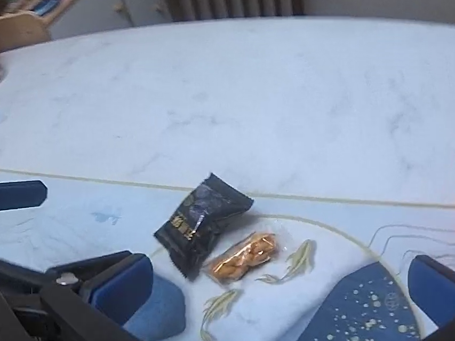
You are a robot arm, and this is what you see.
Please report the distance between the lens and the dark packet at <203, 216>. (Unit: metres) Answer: It's 0.292 metres away.
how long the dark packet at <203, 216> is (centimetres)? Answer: I'd put the dark packet at <203, 216> at 7.5 centimetres.
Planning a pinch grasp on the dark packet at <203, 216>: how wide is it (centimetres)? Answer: Somewhere near 4.0 centimetres.
